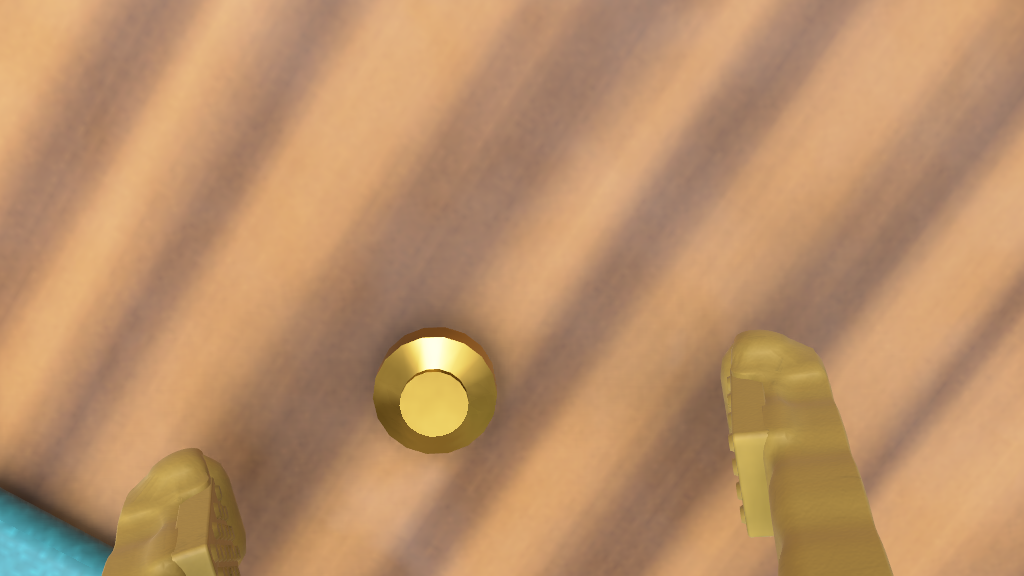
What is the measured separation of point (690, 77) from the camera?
17.5 cm

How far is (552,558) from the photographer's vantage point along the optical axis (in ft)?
0.646

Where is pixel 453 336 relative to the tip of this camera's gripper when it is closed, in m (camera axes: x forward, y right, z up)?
(0.009, -0.006, 0.021)

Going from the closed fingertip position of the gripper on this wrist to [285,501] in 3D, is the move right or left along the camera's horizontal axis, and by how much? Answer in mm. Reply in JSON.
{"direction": "left", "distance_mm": 45}

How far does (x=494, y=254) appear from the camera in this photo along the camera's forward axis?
0.181 metres

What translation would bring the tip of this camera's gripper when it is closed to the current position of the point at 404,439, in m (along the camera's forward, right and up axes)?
(0.009, -0.016, 0.000)

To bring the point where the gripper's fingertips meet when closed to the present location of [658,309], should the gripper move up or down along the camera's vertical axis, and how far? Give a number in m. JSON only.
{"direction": "up", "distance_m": 0.027}

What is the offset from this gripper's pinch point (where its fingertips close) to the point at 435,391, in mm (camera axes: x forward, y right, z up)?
(3, -9, 10)

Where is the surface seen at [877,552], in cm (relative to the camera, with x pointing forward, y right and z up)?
(9.6, 4.1, -3.0)

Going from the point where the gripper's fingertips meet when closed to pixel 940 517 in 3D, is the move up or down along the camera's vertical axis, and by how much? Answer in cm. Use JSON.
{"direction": "down", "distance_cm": 2.2}

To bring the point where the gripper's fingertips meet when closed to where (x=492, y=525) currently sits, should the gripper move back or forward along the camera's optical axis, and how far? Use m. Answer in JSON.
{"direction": "forward", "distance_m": 0.024}

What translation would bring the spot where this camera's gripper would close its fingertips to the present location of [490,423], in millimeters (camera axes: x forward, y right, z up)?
(19, 1, 1)

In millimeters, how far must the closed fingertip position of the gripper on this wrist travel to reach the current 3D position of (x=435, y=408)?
12

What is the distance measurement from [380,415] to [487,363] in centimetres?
2.5

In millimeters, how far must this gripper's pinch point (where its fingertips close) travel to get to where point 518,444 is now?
22

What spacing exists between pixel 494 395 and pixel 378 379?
0.024 metres

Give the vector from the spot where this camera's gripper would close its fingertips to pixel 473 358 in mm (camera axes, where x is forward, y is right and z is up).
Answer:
(6, -2, 17)

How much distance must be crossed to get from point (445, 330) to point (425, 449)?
2.6 cm

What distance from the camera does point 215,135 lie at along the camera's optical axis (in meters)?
0.174

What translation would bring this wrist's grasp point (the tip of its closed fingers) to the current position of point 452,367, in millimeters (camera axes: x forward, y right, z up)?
(5, -6, 15)
